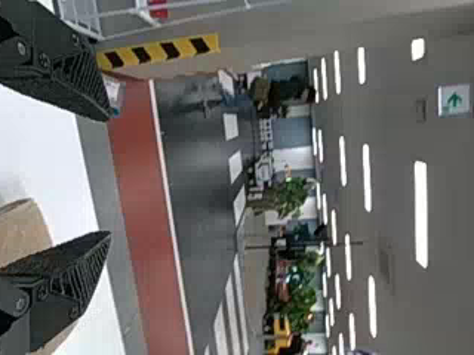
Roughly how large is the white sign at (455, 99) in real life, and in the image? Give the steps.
True span ≈ 23.6 cm
Endpoints: (455, 85), (455, 114)
Apparent span = 114 - 85 = 29 px
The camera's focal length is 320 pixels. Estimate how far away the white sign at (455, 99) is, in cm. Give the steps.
Distance from the camera = focal length × true span / apparent span = 320 × 23.6 / 29 = 260.4 cm
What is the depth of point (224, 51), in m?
2.01
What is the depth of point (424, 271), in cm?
389.4
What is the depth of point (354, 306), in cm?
851.6
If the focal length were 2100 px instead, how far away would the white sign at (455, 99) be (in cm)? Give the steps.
Distance from the camera = focal length × true span / apparent span = 2100 × 23.6 / 29 = 1709.0 cm
